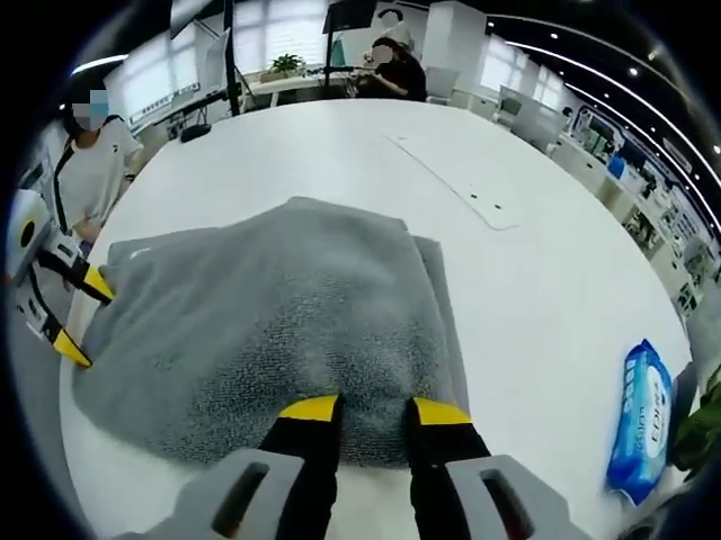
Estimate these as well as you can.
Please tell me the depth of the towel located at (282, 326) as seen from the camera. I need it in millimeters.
118
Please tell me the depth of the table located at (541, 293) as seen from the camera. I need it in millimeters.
188
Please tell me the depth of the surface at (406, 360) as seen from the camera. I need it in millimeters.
116
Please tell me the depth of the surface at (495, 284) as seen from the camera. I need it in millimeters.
187
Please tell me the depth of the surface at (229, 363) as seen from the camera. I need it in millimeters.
108
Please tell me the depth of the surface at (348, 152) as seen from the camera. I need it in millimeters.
314
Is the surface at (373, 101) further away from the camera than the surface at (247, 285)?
yes
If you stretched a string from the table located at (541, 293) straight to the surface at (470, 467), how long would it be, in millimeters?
197
